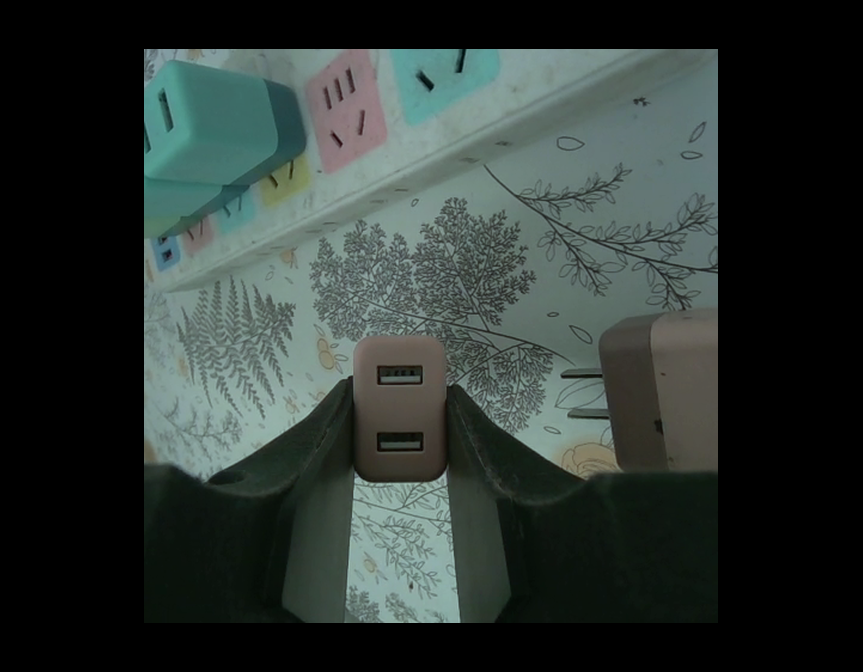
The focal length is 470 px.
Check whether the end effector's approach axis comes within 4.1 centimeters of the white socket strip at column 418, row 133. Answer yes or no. No.
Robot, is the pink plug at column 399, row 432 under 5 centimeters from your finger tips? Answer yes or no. Yes.
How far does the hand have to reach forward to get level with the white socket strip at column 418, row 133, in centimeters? 5.5
